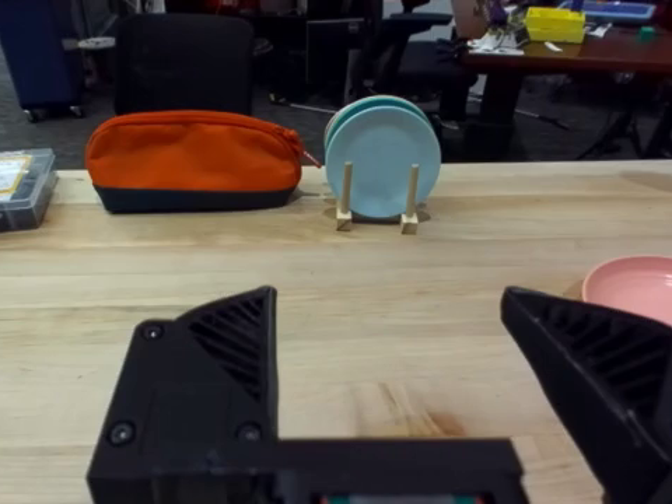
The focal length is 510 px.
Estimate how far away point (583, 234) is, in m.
0.531
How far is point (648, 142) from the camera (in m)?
2.779
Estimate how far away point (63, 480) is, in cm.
31.7
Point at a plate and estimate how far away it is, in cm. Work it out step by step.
Location: (387, 140)
Edge pixels: (331, 187), (435, 135)
Apparent span = sqrt((435 - 331)^2 + (187 - 135)^2) = 116 px
Physical span ≈ 11.4 cm
Distance from the camera = focal length * physical span / apparent span = 510 * 11.4 / 116 = 50.1 cm
